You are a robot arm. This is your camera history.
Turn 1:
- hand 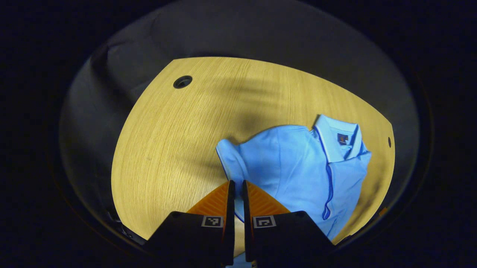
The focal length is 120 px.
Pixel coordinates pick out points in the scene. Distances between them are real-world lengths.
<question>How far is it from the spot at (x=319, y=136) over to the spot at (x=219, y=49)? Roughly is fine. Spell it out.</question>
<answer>forty-one centimetres</answer>
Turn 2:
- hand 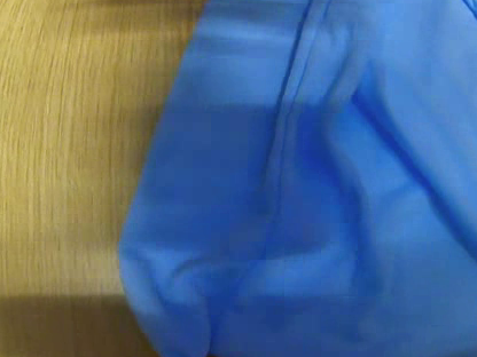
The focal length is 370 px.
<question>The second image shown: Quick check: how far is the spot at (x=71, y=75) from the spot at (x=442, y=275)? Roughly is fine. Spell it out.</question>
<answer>twenty centimetres</answer>
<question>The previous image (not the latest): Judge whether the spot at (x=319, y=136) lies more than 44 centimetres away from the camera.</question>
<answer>no</answer>
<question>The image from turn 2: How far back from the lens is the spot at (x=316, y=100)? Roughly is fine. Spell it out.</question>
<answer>fifteen centimetres</answer>
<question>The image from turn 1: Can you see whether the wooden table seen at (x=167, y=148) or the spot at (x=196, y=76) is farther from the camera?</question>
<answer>the spot at (x=196, y=76)</answer>
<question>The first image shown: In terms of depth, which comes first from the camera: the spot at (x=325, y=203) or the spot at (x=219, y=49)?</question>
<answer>the spot at (x=325, y=203)</answer>
